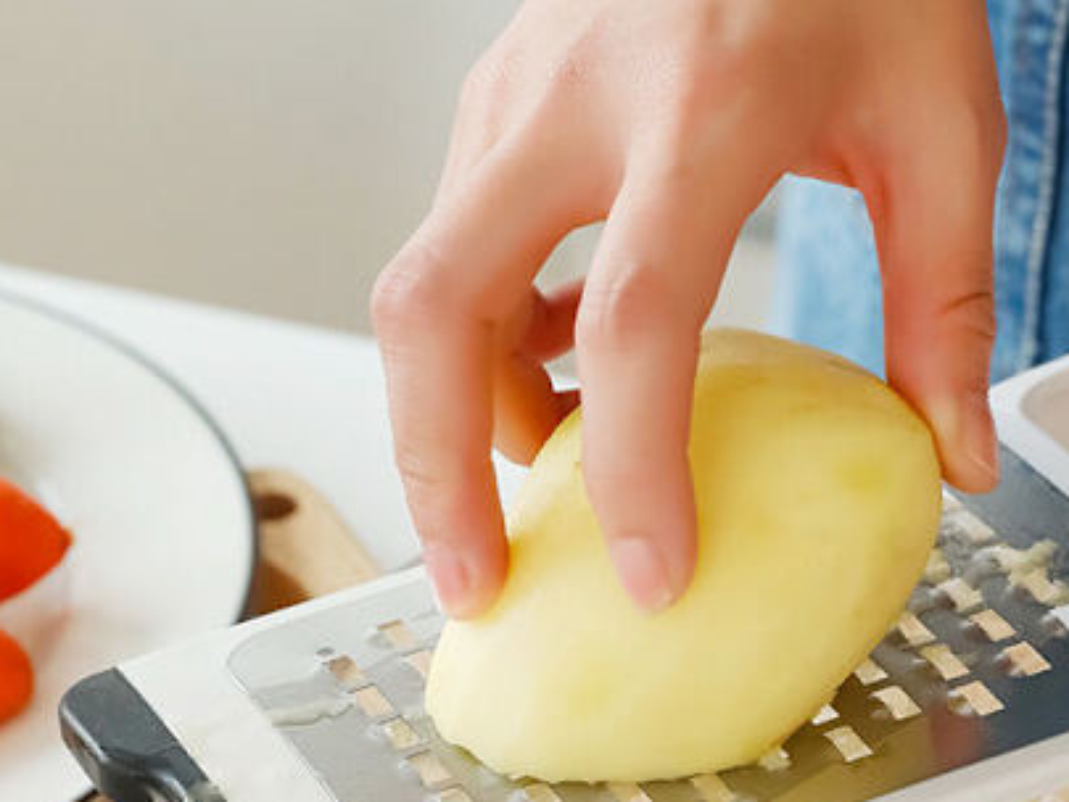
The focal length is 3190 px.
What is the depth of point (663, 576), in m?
0.566
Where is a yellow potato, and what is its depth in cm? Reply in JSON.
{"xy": [745, 602], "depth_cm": 58.1}
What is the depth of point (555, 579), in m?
0.586
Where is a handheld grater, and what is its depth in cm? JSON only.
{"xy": [853, 782], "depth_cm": 57.6}
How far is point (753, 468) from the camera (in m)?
0.585
